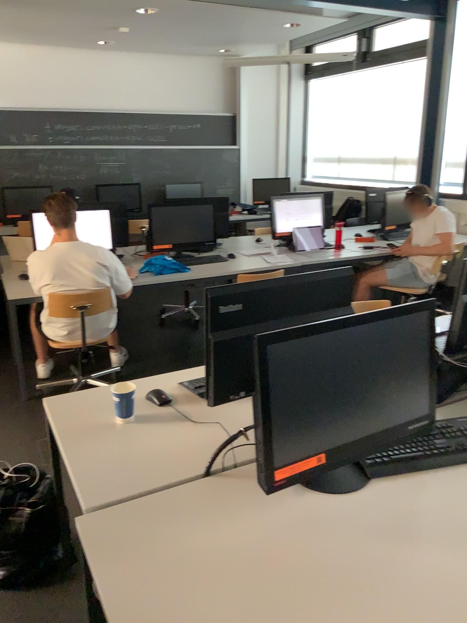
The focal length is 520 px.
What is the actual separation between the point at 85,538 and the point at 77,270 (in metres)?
2.09

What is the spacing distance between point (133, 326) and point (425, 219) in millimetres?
2725

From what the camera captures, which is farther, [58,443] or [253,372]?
[58,443]

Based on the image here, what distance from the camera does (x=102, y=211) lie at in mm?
3914

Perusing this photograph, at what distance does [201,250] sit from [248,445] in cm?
297

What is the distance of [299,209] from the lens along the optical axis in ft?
15.6

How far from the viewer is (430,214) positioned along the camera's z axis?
4.33 meters

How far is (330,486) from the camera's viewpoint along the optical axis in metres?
1.36

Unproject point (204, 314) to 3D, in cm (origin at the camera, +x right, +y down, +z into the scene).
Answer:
(-8, 3, 156)

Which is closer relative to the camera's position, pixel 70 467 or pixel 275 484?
pixel 275 484

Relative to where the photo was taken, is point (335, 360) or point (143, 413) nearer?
point (335, 360)

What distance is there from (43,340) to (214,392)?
2.03 metres

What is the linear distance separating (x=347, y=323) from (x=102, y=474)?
777mm

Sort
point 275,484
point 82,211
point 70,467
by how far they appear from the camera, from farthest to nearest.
point 82,211 > point 70,467 > point 275,484

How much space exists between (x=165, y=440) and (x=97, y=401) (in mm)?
362

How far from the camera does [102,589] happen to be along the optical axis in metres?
1.06

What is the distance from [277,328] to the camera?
128cm

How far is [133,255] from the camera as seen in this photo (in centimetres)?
456

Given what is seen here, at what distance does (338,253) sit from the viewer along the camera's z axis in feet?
14.7

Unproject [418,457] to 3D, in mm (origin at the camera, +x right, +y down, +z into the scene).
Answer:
(530, 435, 1477)

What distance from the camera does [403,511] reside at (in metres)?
1.29

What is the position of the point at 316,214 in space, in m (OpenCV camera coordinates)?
(0.78, -0.84, 4.84)

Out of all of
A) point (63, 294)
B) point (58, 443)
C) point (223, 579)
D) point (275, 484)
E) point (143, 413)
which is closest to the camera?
point (223, 579)
